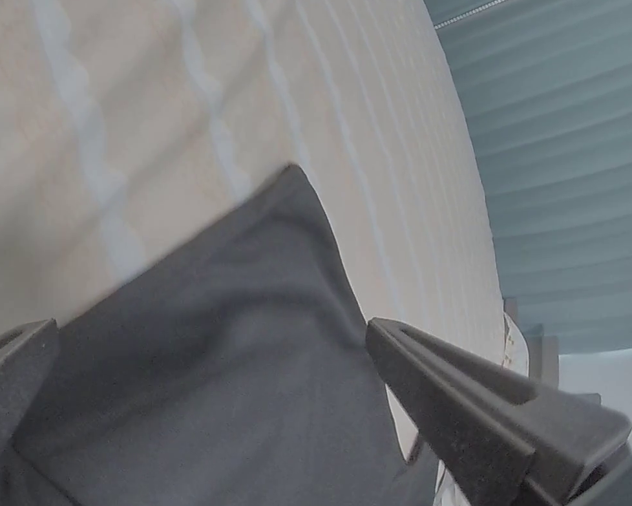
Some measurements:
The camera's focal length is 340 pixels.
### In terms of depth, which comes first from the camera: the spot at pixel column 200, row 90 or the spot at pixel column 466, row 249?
the spot at pixel column 200, row 90

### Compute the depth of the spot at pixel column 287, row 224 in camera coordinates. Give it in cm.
20 cm

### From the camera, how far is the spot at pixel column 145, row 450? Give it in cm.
13 cm

